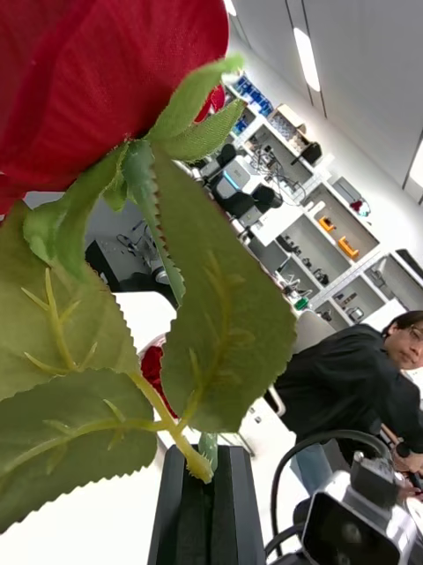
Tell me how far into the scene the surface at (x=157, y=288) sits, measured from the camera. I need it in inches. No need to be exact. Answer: approx. 99 in
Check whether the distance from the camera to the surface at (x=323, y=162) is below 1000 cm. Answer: yes
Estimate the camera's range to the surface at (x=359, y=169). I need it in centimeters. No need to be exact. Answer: approx. 539 cm
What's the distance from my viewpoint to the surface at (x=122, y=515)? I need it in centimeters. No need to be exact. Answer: approx. 48 cm
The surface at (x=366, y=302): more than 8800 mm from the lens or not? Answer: no
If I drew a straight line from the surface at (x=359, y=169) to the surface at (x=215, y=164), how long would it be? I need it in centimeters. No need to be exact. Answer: approx. 401 cm
